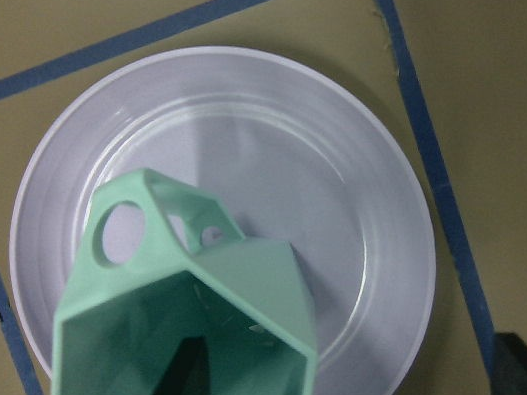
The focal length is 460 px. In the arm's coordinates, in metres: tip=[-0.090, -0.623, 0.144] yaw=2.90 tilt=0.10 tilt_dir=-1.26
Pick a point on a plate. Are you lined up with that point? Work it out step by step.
Plate: at (244, 124)
Spot straight below the gripper: (344, 278)
Offset right in the picture ≈ -0.051 m
Offset up in the picture ≈ 0.085 m
Picture right, in the arm's axes = (cos(yaw), sin(yaw)) = (cos(2.90), sin(2.90)) = (-0.971, 0.239)
Picture up, in the arm's axes = (-sin(yaw), cos(yaw)) = (-0.239, -0.971)
Move = offset right × picture right + offset up × picture up = -0.051 × (-0.971, 0.239) + 0.085 × (-0.239, -0.971) = (0.029, -0.095) m
Goal = tip + move = (-0.090, -0.623) + (0.029, -0.095) = (-0.061, -0.718) m
Length of the move = √(0.029² + (-0.095)²) = 0.099 m
Lined up (within 0.02 m)? 0.099 ≥ 0.02, so no
